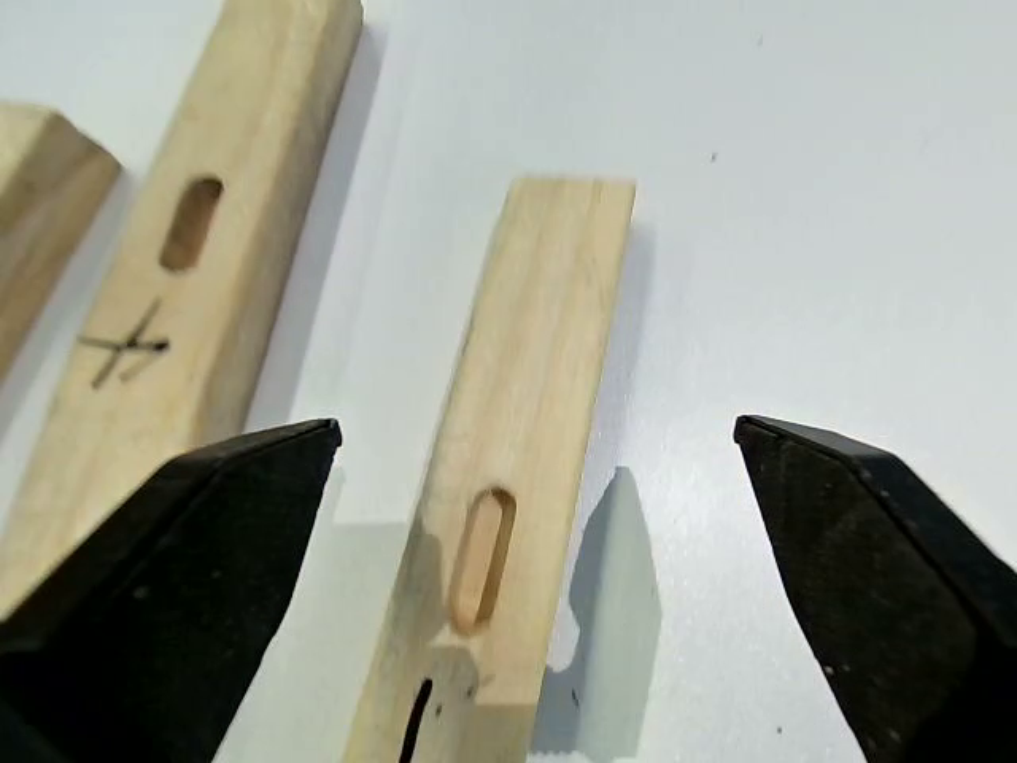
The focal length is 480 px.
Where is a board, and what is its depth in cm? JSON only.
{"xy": [450, 695], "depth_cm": 10.2}
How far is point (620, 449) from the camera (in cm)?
14.3
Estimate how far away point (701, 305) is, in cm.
15.4
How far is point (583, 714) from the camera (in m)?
0.123
